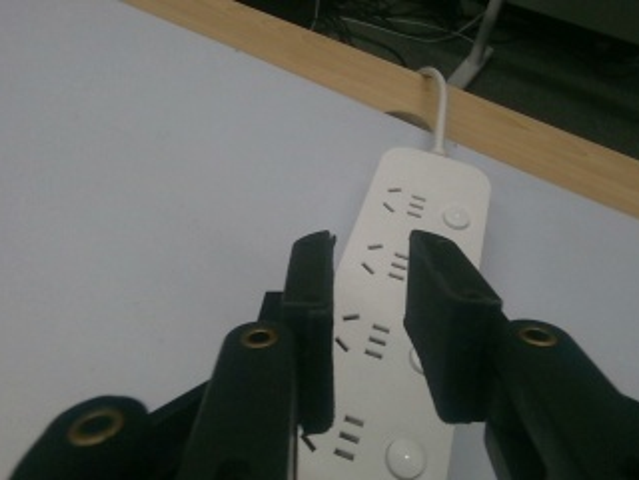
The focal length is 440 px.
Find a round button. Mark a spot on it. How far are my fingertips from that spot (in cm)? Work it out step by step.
Where the fingertips would meet: pixel (357, 265), depth ≈ 11.2 cm
Round button: pixel (404, 455), depth ≈ 16.0 cm
Forward = object depth - fingertip depth = 16.0 - 11.2 = 4.8 cm
Right of the fingertips ≈ 2.1 cm
Down from the fingertips ≈ 7.3 cm
Straight-line distance = √(forward² + right² + down²) = √(4.8² + 2.1² + 7.3²) = 9.0 cm
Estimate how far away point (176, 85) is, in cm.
33.1
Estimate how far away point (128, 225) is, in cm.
25.1
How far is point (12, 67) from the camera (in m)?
0.33
